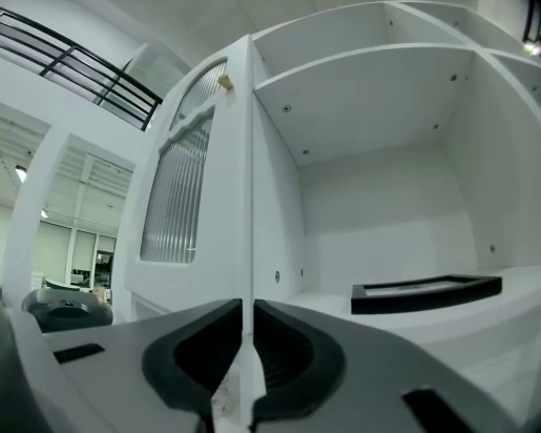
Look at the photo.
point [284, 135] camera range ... 308 mm
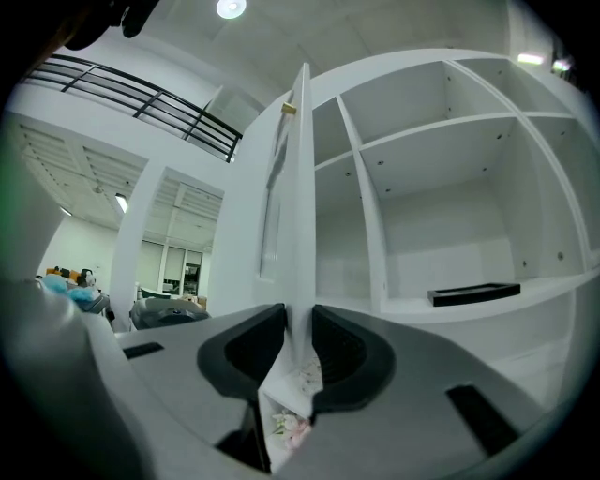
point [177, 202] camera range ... 1984 mm
